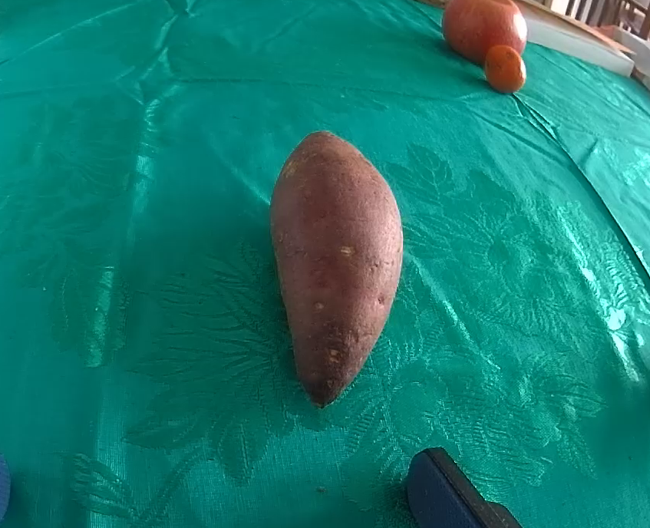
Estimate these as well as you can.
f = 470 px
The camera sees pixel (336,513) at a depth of 10.4 centimetres.
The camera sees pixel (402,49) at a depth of 32.1 centimetres.
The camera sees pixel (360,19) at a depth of 35.8 centimetres.
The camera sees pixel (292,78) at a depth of 25.2 centimetres.
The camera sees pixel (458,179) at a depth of 21.3 centimetres.
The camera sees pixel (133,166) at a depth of 17.8 centimetres.
